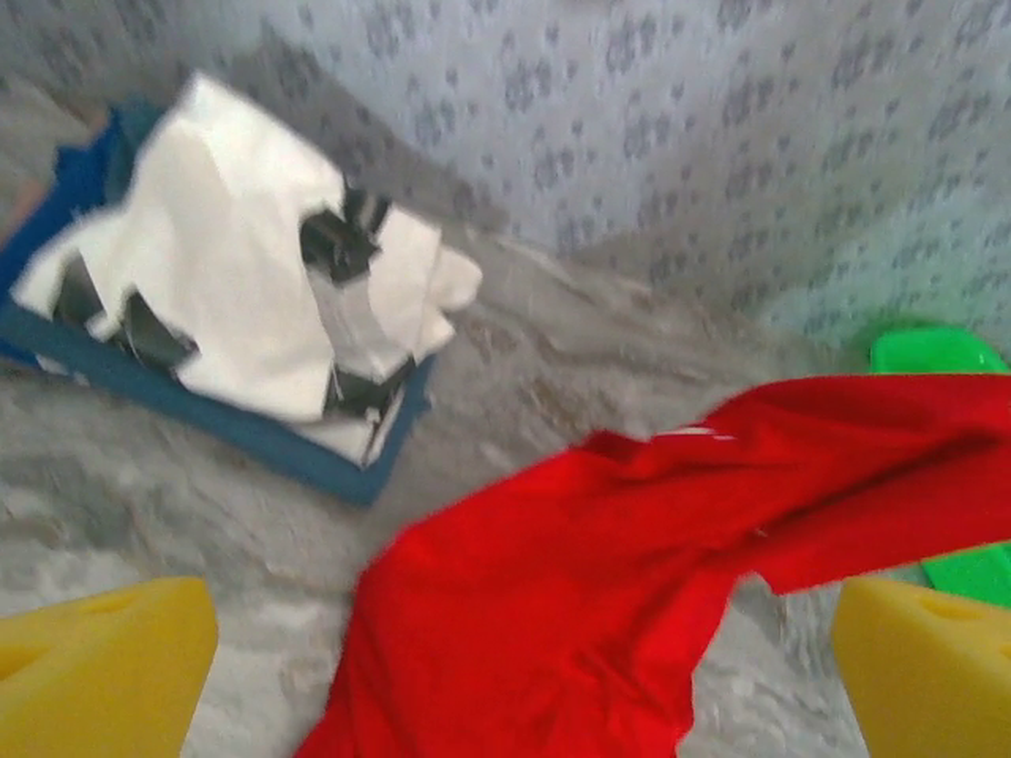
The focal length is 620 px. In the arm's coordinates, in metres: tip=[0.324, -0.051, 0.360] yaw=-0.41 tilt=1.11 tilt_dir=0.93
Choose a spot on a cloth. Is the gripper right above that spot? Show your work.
Cloth: at (539, 622)
Where the gripper would land: (274, 756)
Offset right in the picture ≈ 0.142 m
Offset up in the picture ≈ 0.076 m
Picture right, in the arm's axes = (cos(yaw), sin(yaw)) = (cos(-0.41), sin(-0.41)) = (0.917, -0.399)
Picture up, in the arm's axes = (-sin(yaw), cos(yaw)) = (0.399, 0.917)
Move = offset right × picture right + offset up × picture up = 0.142 × (0.917, -0.399) + 0.076 × (0.399, 0.917) = (0.161, 0.013) m
Goal = tip + move = (0.324, -0.051) + (0.161, 0.013) = (0.485, -0.038) m
Length of the move = √(0.161² + 0.013²) = 0.162 m
Lined up (within 0.02 m)? 0.162 ≥ 0.02, so no
